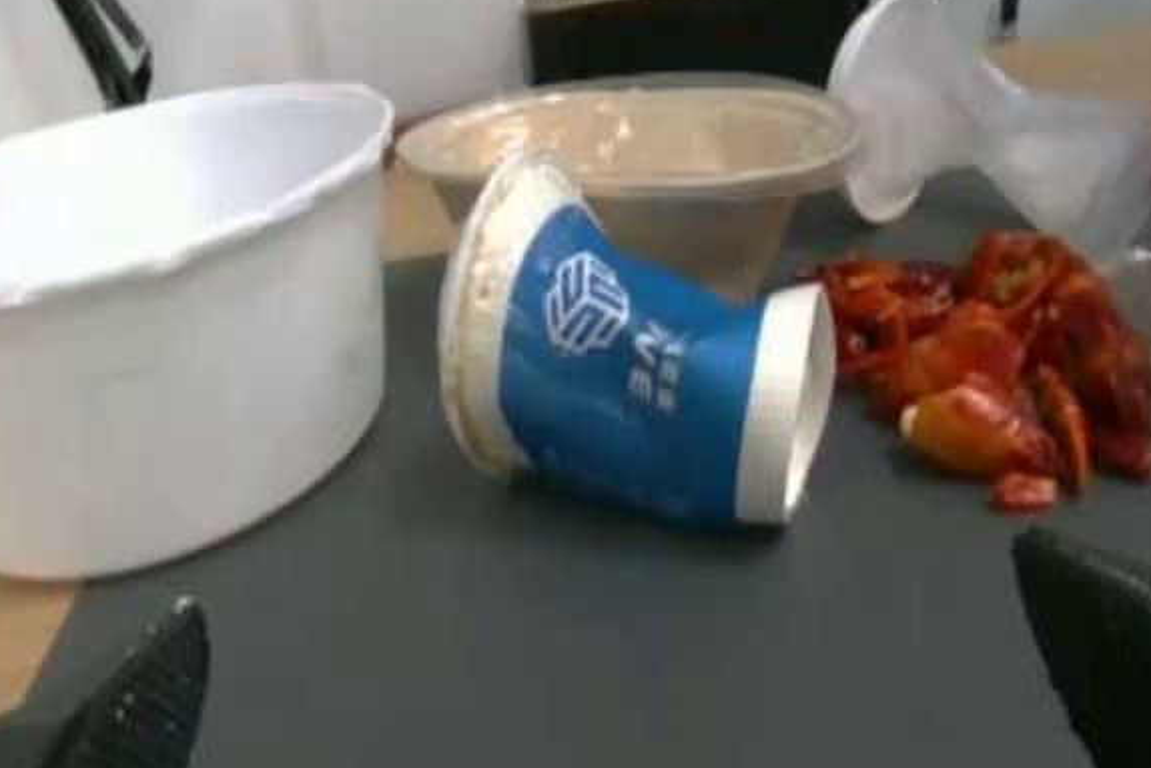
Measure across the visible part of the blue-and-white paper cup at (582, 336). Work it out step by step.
Actual size ≈ 12.9 cm
Edge pixels: (443, 290), (825, 417)
Apparent size = √((825 - 443)² + (417 - 290)²) = 403 px
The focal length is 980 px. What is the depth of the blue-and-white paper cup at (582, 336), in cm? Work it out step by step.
Depth = focal length · actual size / apparent size = 980 · 12.9 / 403 = 31.4 cm
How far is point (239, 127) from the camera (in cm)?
48.8
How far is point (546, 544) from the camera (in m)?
0.335
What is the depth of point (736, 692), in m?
0.267
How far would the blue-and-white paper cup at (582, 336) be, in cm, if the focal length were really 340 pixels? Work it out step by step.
Depth = focal length · actual size / apparent size = 340 · 12.9 / 403 = 10.9 cm
